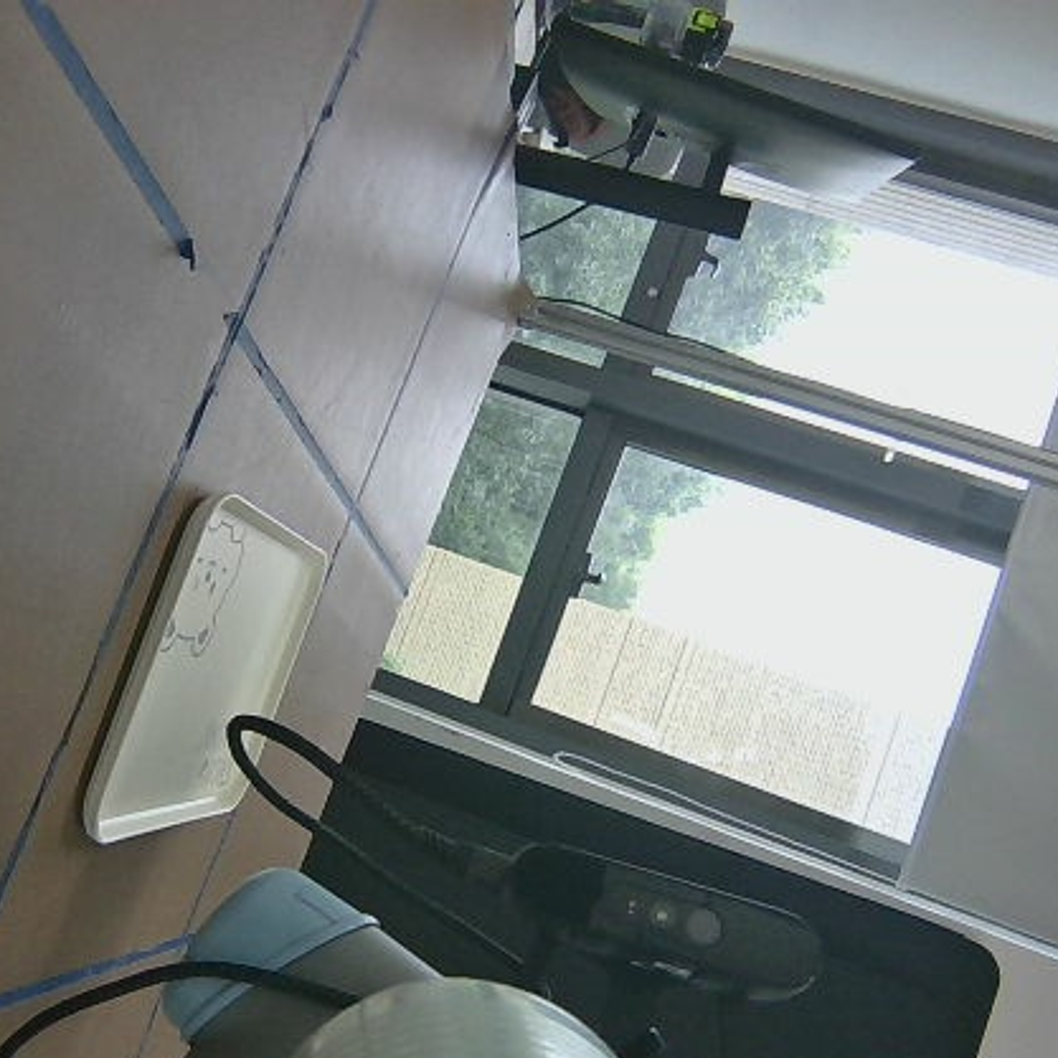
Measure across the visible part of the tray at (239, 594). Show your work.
Real span ≈ 22.3 cm
Edges: (149, 830), (268, 517)
Apparent span = √((268 − 149)² + (830 − 517)²) = 335 px
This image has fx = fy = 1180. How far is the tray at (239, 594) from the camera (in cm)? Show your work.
Distance from the camera = focal length × real span / apparent span = 1180 × 22.3 / 335 = 78.5 cm
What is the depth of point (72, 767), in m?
0.643
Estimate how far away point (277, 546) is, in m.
0.857
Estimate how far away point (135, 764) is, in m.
0.727
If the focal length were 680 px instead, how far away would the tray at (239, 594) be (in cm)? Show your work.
Distance from the camera = focal length × real span / apparent span = 680 × 22.3 / 335 = 45.3 cm
